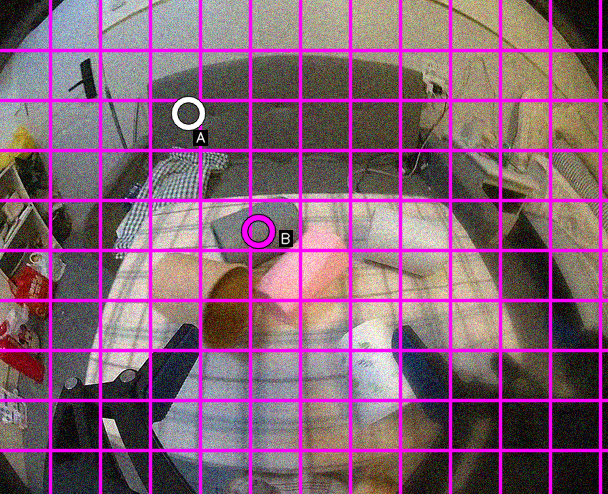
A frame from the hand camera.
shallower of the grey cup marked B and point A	The grey cup marked B.
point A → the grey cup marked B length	33.1 in.
